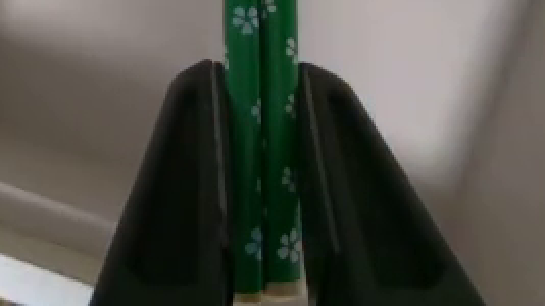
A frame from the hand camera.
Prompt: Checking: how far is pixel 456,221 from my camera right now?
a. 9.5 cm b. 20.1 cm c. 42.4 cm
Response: c

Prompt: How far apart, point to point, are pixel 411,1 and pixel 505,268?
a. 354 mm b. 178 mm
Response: b

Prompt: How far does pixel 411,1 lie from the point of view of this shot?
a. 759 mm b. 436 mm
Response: b

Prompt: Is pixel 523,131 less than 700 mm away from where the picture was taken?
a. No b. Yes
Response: b

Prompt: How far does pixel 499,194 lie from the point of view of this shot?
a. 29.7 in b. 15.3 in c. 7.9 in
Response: b

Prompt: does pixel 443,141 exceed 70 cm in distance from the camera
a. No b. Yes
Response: a

